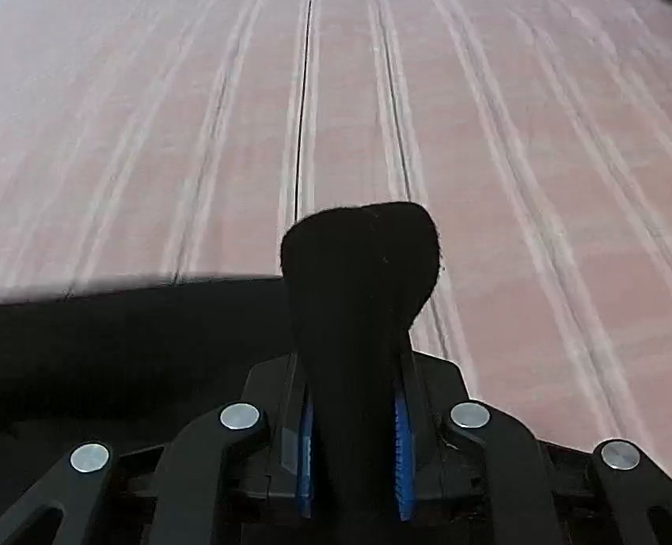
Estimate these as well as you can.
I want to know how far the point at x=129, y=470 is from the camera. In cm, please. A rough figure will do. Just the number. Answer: 8
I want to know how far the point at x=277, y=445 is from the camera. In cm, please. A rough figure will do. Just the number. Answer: 8
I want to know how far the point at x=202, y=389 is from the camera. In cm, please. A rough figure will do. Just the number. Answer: 21
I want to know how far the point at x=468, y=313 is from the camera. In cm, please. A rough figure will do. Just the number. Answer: 28
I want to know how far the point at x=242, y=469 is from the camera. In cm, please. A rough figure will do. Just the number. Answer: 8
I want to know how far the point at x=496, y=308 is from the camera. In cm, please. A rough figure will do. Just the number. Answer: 28
